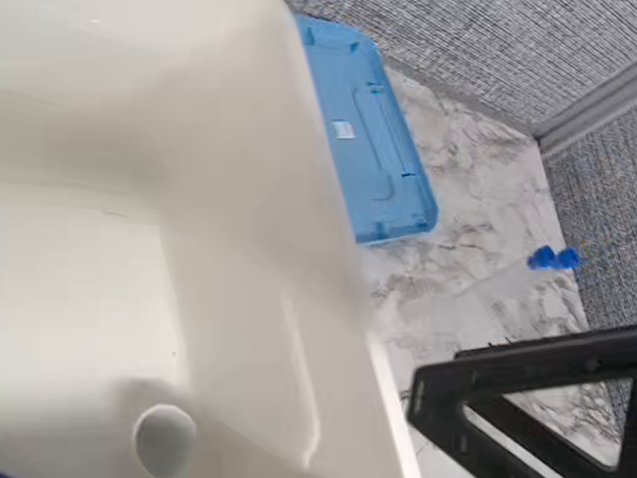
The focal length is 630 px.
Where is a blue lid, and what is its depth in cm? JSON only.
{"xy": [377, 162], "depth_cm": 67.9}
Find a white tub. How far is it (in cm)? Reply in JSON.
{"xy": [88, 181], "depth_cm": 46.3}
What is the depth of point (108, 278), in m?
0.445
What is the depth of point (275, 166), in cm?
39.7
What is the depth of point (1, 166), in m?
0.425
